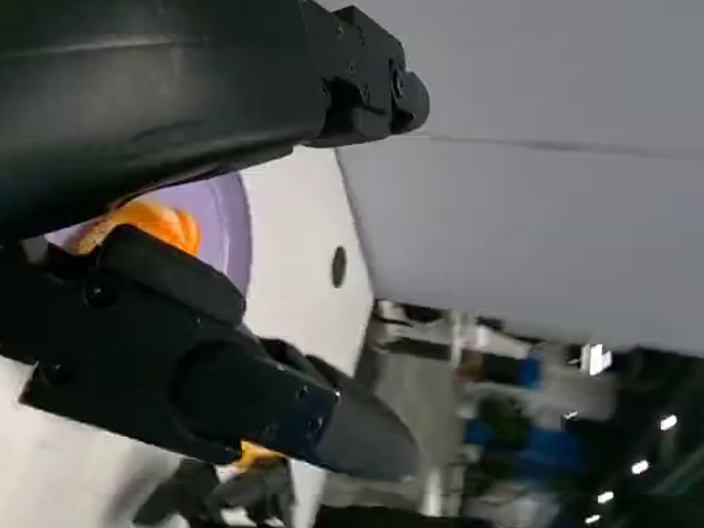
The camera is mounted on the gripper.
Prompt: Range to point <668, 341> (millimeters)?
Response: 694 millimeters

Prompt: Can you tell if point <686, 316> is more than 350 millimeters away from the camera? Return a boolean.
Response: true

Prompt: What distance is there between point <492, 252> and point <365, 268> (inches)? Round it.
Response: 7 inches

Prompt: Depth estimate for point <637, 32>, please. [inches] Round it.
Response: 15 inches

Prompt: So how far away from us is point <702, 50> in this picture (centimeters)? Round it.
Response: 39 centimeters

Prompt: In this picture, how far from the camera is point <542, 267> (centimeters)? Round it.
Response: 64 centimeters

